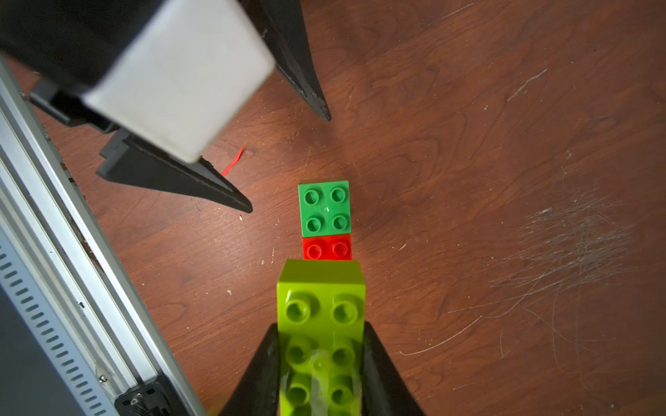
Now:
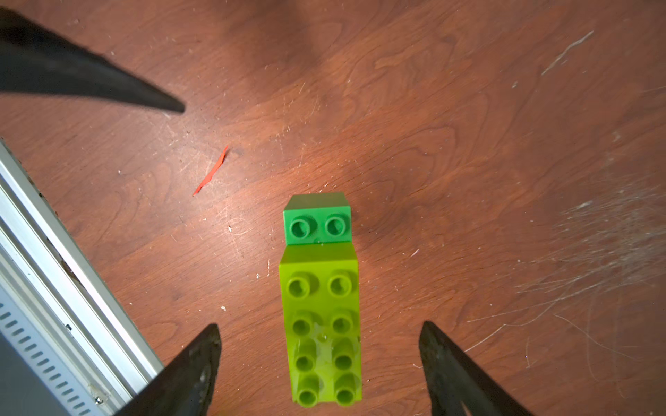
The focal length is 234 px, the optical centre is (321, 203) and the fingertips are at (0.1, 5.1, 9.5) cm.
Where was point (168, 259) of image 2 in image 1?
[182, 244]
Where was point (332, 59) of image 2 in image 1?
[337, 78]
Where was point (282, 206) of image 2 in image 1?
[288, 200]
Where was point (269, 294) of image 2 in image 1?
[271, 280]
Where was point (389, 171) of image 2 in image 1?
[382, 174]
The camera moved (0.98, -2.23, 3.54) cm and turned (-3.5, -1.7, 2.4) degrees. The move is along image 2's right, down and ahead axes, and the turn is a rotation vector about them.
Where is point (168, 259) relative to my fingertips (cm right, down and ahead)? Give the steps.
Match in image 1: (182, 244)
Lens distortion: small
Corrected for the turn = (182, 244) rotated by (3.5, 1.7, -2.4) degrees = (194, 234)
Disparity in x = 194 - 168 = 26 px
Pixels from centre = 194 - 321 = -127 px
Depth = (focal length * move right - pixels from centre * move ahead) / disparity = (234 * 0.98 - (-127) * 3.54) / 26 = (229.32 - (-449.58)) / 26 = 678.9 / 26 = 26.1 cm
Right of the camera: about -17.1 cm
Down from the camera: about 5.9 cm
Offset = (right, down, depth) - fingertips = (-17.1, 5.9, 26.1) - (0.1, 5.1, 9.5) = (-17.2, 0.8, 16.6) cm
Between the fingers? no
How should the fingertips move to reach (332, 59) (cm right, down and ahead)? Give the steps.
Match in image 1: (337, 78)
Lens distortion: small
Corrected for the turn = (337, 78) rotated by (3.5, 1.7, -2.4) degrees = (339, 58)
Disparity in x = 339 - 332 = 7 px, too small to triangulate
Depth by eye: about 21.5 cm
Right of the camera: about 1.0 cm
Down from the camera: about -12.4 cm
Offset = (right, down, depth) - fingertips = (1.0, -12.4, 21.5) - (0.1, 5.1, 9.5) = (0.9, -17.5, 12.0) cm
Between the fingers? no
